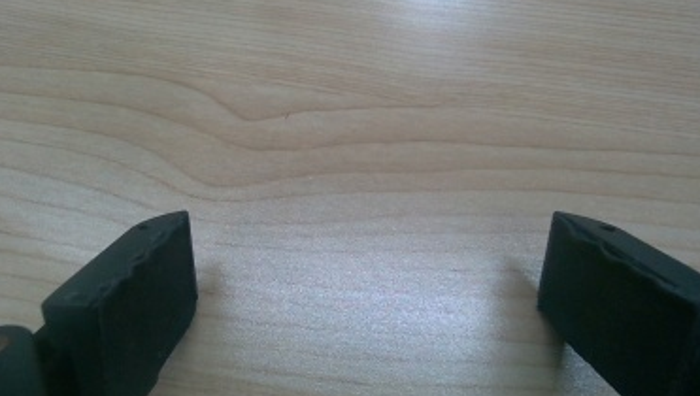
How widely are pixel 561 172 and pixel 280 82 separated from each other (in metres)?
0.091

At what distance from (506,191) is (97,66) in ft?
0.453

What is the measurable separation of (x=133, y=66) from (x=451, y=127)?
0.353 feet

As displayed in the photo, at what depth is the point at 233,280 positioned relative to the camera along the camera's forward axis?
10.3cm

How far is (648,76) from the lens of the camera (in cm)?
14.1

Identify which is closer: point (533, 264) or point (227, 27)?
point (533, 264)

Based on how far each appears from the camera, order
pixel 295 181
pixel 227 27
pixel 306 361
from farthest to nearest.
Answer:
pixel 227 27 > pixel 295 181 > pixel 306 361

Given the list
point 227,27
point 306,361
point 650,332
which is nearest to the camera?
point 650,332

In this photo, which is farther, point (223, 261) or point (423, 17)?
point (423, 17)

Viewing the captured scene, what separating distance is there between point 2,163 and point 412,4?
0.145m

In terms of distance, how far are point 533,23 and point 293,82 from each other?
90mm

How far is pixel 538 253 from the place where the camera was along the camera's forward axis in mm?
110

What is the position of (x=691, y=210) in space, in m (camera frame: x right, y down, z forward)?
(0.095, 0.004, 0.118)

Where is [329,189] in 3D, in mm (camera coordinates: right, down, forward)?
(-6, -2, 117)

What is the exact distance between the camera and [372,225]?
112mm

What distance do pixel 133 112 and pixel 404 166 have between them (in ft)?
0.285

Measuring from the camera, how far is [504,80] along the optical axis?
0.455 feet

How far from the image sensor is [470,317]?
101 mm

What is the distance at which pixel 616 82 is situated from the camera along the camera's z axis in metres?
0.140

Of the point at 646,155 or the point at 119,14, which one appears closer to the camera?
the point at 646,155

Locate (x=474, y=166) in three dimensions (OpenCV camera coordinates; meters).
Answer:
(0.036, -0.009, 0.122)

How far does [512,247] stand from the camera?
110 millimetres

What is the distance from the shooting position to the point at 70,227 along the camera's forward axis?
10.8 centimetres
